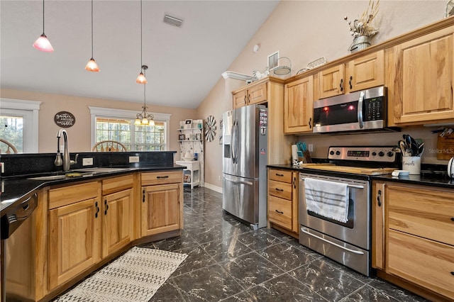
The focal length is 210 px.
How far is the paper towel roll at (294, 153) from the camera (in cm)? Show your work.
Edge pixels: (294, 144), (295, 160)
True size ≈ 25.3 cm
Size in the image = √((295 − 294)² + (160 − 144)²) = 16 px
Distance = focal length × true size / size in the image = 210 × 25.3 / 16 = 332.1 cm
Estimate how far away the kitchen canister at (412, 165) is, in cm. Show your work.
Edge pixels: (411, 156), (411, 174)
True size ≈ 16.9 cm
Size in the image = 174 − 156 = 18 px
Distance = focal length × true size / size in the image = 210 × 16.9 / 18 = 197.2 cm
